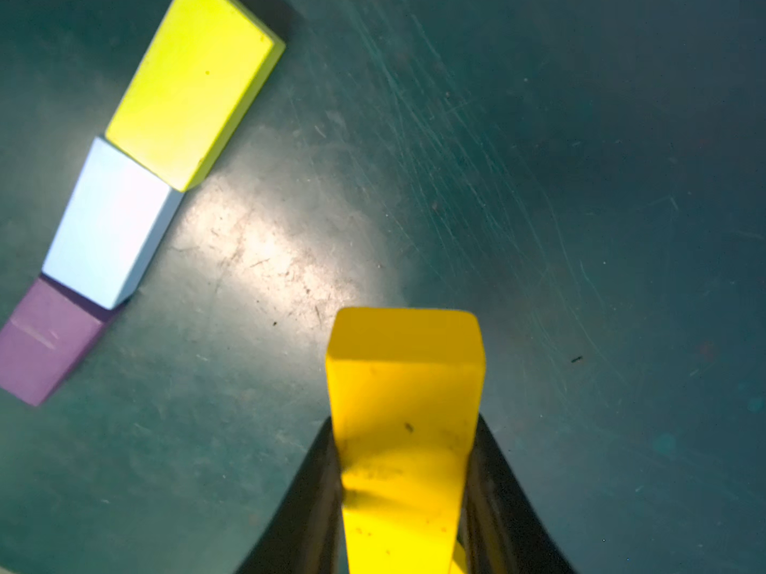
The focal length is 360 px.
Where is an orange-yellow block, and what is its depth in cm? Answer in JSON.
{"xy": [403, 356], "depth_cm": 6.8}
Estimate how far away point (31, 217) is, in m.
0.150
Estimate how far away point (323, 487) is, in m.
0.070
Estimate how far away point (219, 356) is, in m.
0.171
